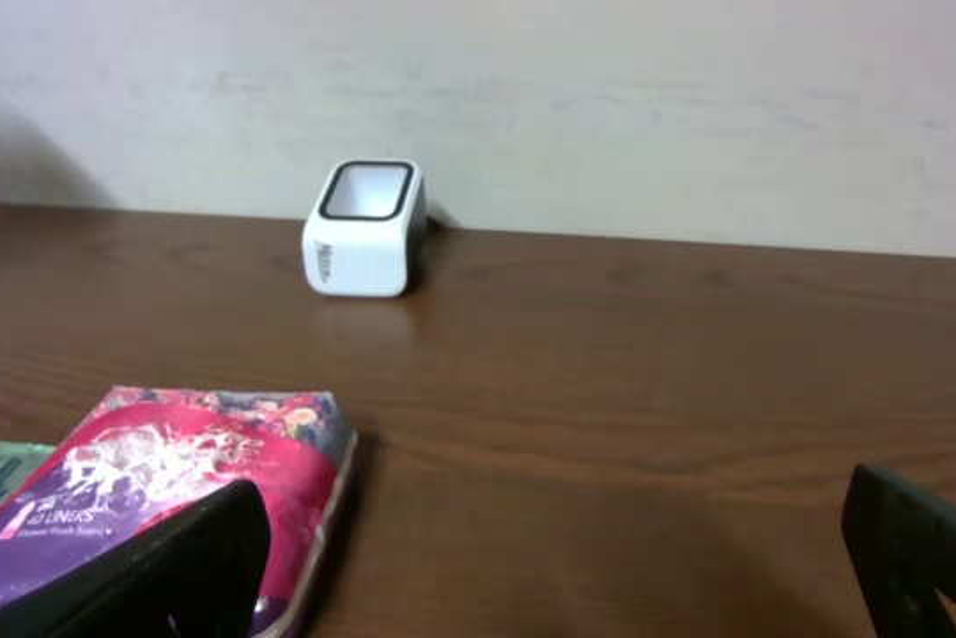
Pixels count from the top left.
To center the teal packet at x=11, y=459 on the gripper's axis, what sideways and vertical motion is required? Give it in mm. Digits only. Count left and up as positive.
263, -110
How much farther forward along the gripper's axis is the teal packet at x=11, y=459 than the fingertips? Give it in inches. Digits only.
6.0
